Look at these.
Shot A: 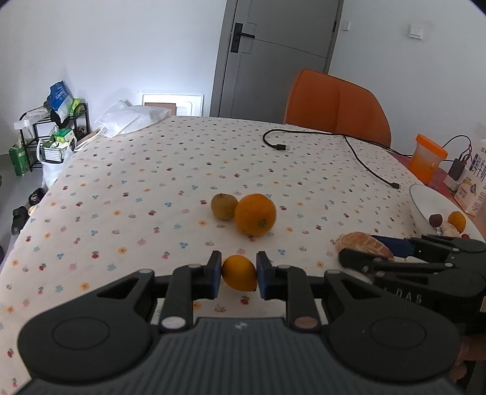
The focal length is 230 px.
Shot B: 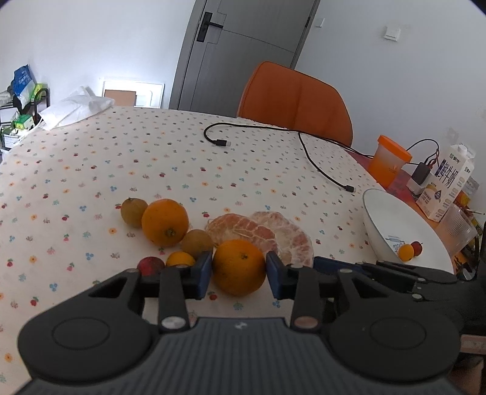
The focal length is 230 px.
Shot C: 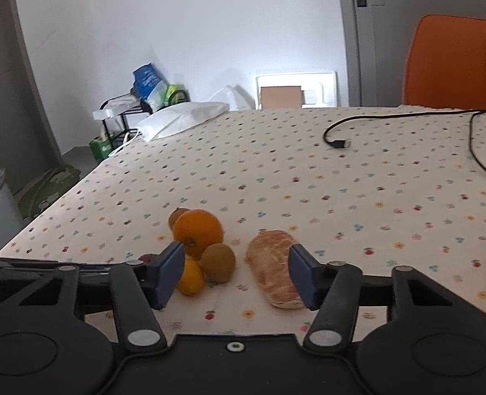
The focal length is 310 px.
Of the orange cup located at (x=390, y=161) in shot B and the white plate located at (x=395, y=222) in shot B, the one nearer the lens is the white plate.
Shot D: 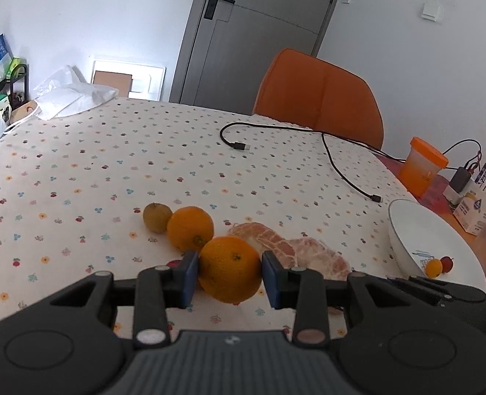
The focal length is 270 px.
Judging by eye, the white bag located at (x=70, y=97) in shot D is 33.5 cm from the camera.
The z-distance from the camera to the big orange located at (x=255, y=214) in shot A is 19.8 cm.
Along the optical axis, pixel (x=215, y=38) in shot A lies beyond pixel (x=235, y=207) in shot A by 107.0 cm.
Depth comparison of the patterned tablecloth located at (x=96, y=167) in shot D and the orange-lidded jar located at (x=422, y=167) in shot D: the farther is the orange-lidded jar.
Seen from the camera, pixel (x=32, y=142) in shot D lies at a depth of 27.2 cm.
